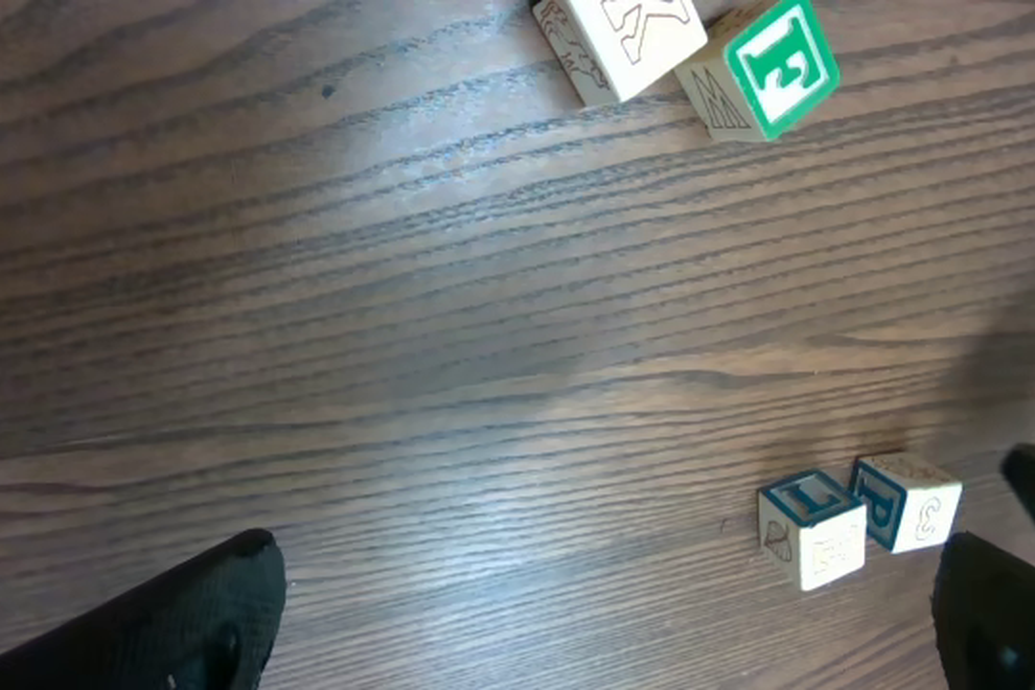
Q: Can I get the width of the pale wooden letter cube seen at 813,516 in inches?
A: 1.7 inches
Q: whats closer to the camera the pale block seen at 761,75 or the pale wooden letter cube seen at 813,516
A: The pale block
